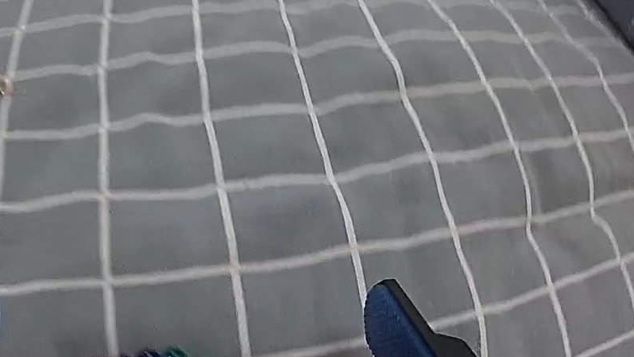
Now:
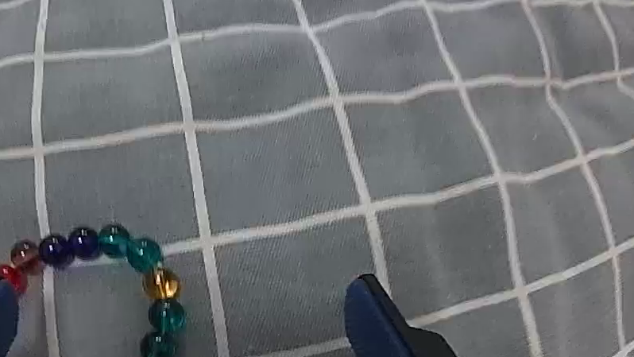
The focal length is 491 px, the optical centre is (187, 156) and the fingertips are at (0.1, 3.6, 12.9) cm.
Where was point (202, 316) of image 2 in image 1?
out of view
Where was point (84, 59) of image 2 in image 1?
[145, 200]
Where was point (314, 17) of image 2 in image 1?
[338, 167]
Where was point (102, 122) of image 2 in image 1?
[163, 261]
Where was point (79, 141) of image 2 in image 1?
[143, 276]
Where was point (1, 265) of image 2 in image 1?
out of view
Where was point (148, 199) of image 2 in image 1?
[201, 329]
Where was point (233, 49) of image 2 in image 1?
[271, 201]
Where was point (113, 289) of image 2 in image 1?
out of view
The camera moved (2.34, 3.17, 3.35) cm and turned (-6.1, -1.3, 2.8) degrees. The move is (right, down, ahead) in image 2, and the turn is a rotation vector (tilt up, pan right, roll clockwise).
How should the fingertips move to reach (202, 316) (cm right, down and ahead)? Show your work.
Match in image 1: out of view, so can't triangulate
Depth ≈ 13.2 cm
Right of the camera ≈ 0.4 cm
Down from the camera ≈ 4.5 cm
Offset = (right, down, depth) - fingertips = (0.4, 4.5, 13.2) - (0.1, 3.6, 12.9) = (0.3, 0.9, 0.3) cm
Is that point where the fingertips would close? yes
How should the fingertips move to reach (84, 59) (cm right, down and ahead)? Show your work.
Match in image 1: (145, 200)
Lens distortion: small
Without the rotation = (145, 200) rotated by (6.1, 1.3, -2.8) degrees = (157, 149)
Disparity in y = 149 - 59 = 90 px
Pixels from centre = 149 - 156 = -7 px
Depth = (focal length * move down - pixels from centre * move ahead) / disparity = (491 * 3.17 - (-7) * 3.35) / 90 = (1556.47 - (-23.45)) / 90 = 1579.92 / 90 = 17.6 cm
Right of the camera ≈ -3.8 cm
Down from the camera ≈ -3.6 cm
Offset = (right, down, depth) - fingertips = (-3.8, -3.6, 17.6) - (0.1, 3.6, 12.9) = (-3.9, -7.2, 4.7) cm
Is that point where the fingertips would close? no
